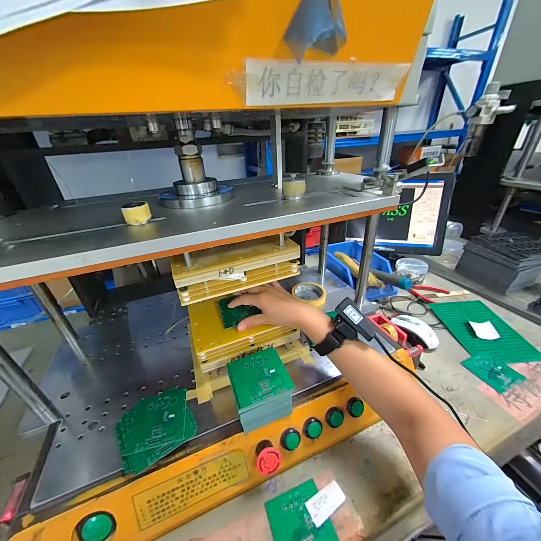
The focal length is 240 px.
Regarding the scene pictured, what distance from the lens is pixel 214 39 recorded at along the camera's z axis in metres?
0.214

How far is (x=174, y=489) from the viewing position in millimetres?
333

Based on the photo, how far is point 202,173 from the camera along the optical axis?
42.7cm

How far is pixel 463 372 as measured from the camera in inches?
20.58

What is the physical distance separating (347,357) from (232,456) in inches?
9.13

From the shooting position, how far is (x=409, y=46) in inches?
11.55

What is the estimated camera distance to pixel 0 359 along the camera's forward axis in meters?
0.353

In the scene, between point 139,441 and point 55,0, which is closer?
point 55,0

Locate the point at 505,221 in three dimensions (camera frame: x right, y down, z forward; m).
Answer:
(1.127, -0.234, 1.145)

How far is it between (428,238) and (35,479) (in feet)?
3.586

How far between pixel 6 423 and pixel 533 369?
3.628 feet

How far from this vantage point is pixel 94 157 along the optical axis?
80.4 cm

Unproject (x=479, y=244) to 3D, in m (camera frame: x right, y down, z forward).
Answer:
(0.715, -0.088, 0.817)

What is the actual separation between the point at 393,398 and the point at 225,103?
16.82 inches

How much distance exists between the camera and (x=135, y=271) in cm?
84.9

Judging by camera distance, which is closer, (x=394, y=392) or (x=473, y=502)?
(x=473, y=502)

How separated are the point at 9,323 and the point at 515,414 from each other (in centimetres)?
206.0

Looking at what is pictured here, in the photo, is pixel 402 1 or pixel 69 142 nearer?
pixel 402 1

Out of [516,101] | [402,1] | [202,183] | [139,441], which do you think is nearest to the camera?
[402,1]

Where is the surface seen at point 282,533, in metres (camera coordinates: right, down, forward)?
(0.017, 0.365, 0.327)

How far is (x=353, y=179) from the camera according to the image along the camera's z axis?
0.580 meters

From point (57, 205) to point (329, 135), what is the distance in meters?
0.611

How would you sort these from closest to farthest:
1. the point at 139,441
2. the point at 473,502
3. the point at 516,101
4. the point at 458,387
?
the point at 473,502 < the point at 139,441 < the point at 458,387 < the point at 516,101
